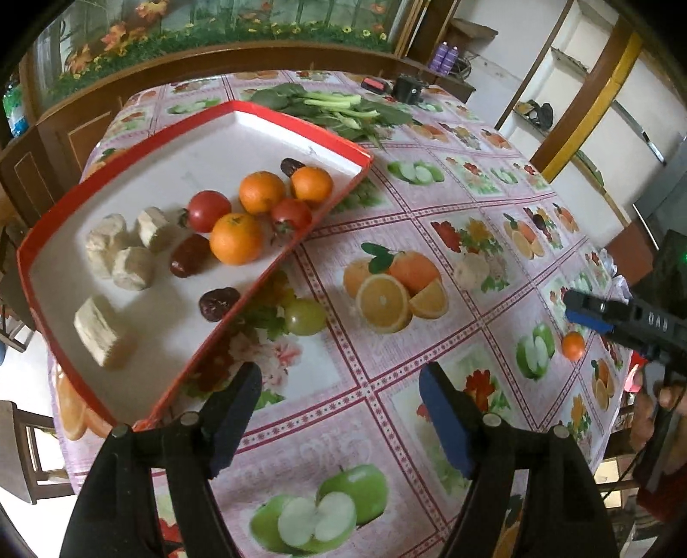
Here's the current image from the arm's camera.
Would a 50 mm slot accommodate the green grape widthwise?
Yep.
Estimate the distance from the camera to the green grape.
153 mm.
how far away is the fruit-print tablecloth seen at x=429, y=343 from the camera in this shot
185 mm.
